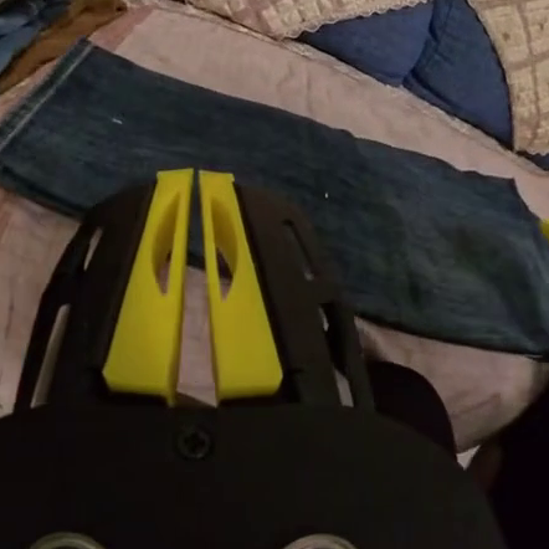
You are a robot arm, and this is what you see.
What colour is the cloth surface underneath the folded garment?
Pale pink
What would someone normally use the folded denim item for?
Wearing on the legs
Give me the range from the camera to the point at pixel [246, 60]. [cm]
Close to 86.0 cm.
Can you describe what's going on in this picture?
A black gripper with two yellow fingers is held over a folded pair of dark blue jeans. The jeans lie on a pale pinkish fabric surface, with patterned and blue fabric along the top and more clothing in the top left corner. The lighting is fairly dim.
